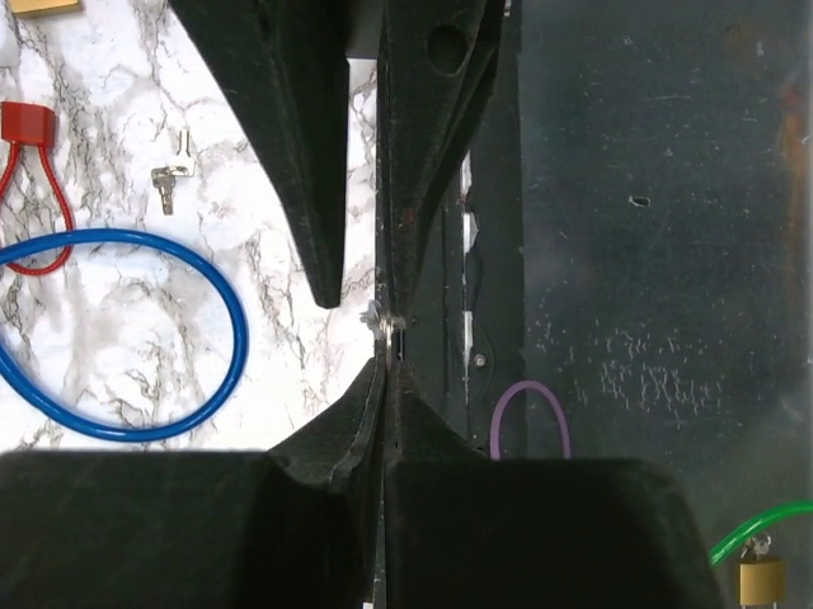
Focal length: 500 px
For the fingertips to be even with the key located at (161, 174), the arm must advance 29.0 centimetres.
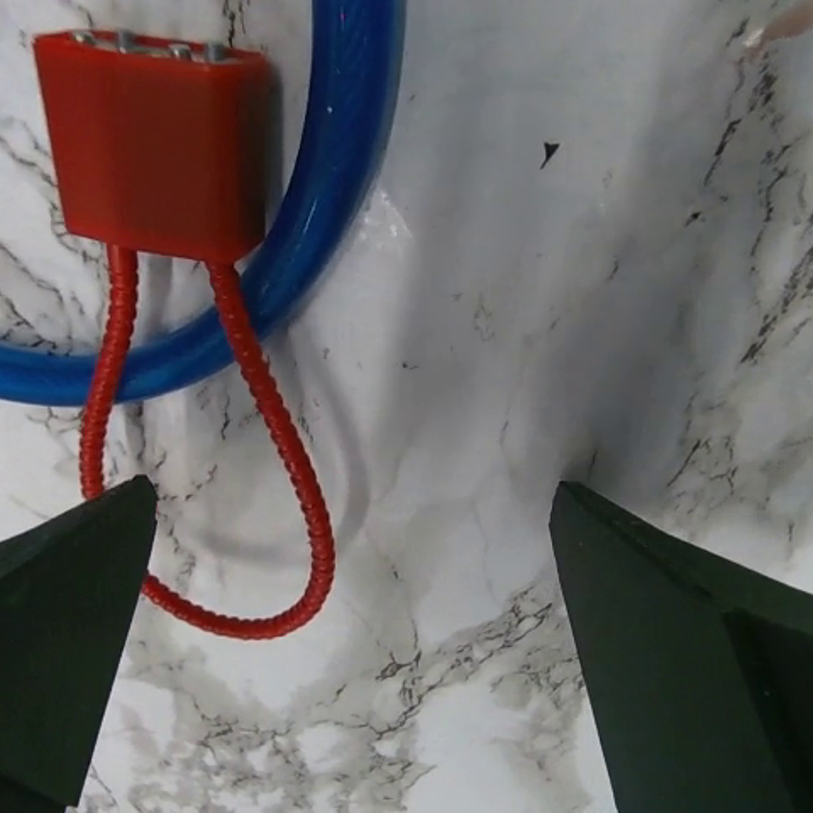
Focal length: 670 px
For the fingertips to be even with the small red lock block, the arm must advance 1.5 centimetres.
